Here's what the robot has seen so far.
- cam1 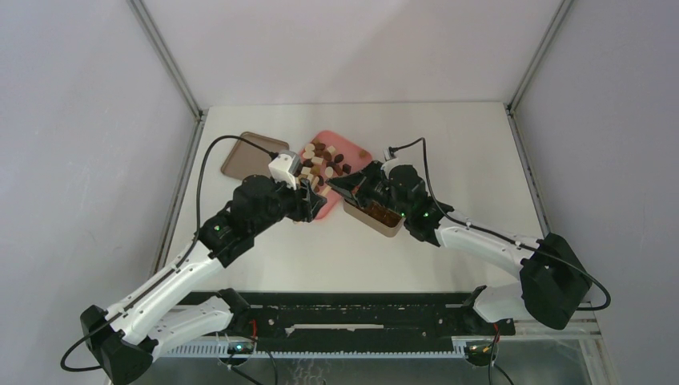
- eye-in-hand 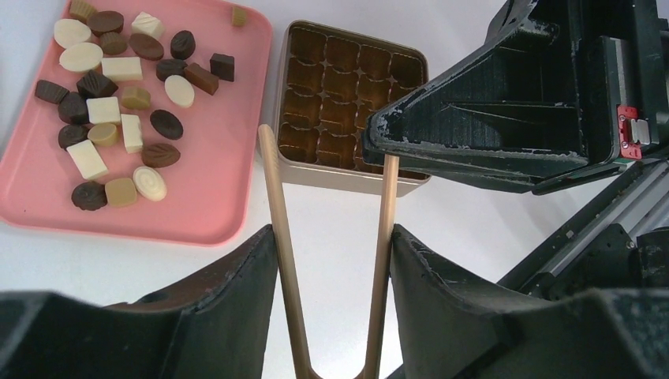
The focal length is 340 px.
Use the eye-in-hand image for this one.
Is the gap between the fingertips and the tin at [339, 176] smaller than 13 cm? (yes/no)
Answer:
no
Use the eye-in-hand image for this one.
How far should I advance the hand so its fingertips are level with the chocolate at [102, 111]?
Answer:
19.5 cm
